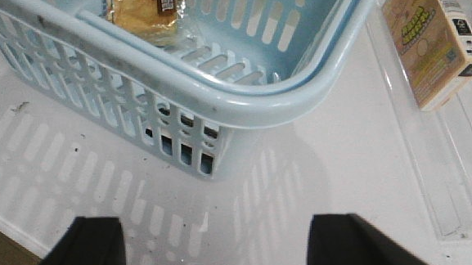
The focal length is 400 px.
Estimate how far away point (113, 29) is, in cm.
21.7
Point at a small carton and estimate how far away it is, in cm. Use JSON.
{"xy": [429, 25], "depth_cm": 42.0}
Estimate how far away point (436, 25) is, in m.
0.408
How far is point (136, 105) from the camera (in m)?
0.301
